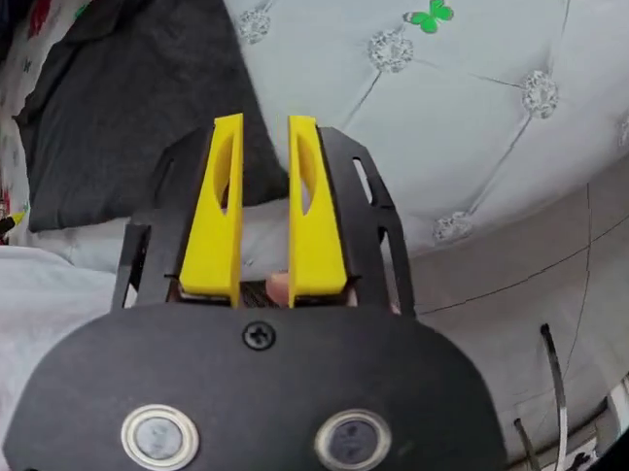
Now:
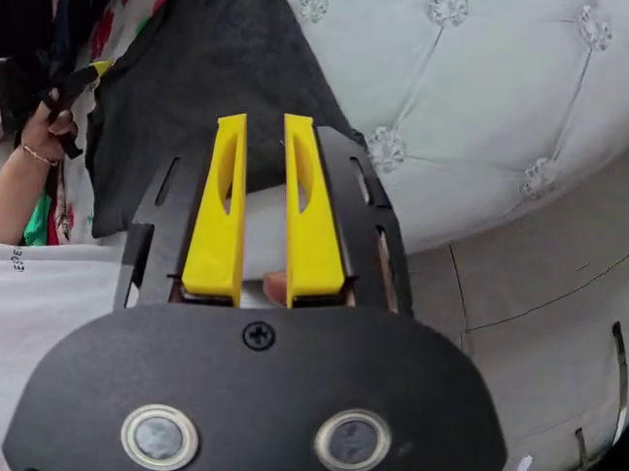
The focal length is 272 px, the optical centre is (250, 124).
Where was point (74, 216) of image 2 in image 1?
[10, 201]
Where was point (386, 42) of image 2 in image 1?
[322, 77]
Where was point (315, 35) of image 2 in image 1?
[253, 58]
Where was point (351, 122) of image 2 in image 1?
[279, 158]
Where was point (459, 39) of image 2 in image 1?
[397, 86]
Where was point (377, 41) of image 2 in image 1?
[313, 74]
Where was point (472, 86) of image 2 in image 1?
[401, 137]
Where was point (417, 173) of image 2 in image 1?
hidden
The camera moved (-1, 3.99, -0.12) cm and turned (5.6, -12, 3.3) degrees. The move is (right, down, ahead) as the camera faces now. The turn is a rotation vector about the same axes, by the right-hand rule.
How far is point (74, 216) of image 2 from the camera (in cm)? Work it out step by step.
Match in image 1: (10, 201)
Lens distortion: too large to triangulate
Depth ≈ 61.6 cm
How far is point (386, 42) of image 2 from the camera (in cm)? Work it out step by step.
Match in image 1: (322, 77)
Lens distortion: too large to triangulate
Depth ≈ 17.8 cm
